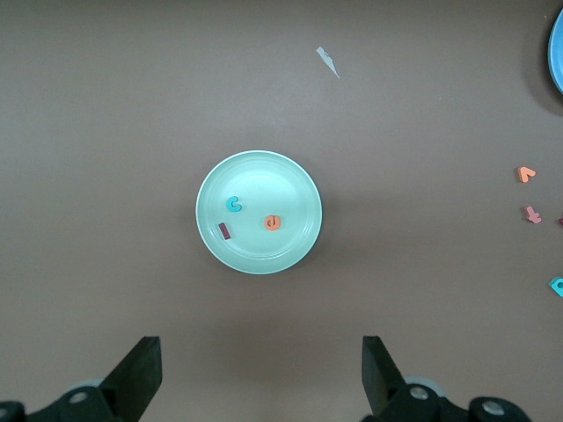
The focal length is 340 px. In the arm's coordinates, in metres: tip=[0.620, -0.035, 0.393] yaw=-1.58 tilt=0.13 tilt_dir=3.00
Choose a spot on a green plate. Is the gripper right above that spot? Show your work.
Green plate: pixel (270, 185)
Where the gripper would land: (281, 200)
Offset right in the picture ≈ -0.017 m
Offset up in the picture ≈ 0.024 m
Picture right, in the arm's axes = (cos(yaw), sin(yaw)) = (cos(-1.58), sin(-1.58)) = (-0.009, -1.000)
Picture up, in the arm's axes = (-sin(yaw), cos(yaw)) = (1.000, -0.009)
Move = offset right × picture right + offset up × picture up = -0.017 × (-0.009, -1.000) + 0.024 × (1.000, -0.009) = (0.024, 0.017) m
Target = tip + move = (0.620, -0.035) + (0.024, 0.017) = (0.644, -0.018) m
Distance to move = √(0.024² + 0.017²) = 0.029 m
Lined up (within 0.02 m)? 0.029 ≥ 0.02, so no
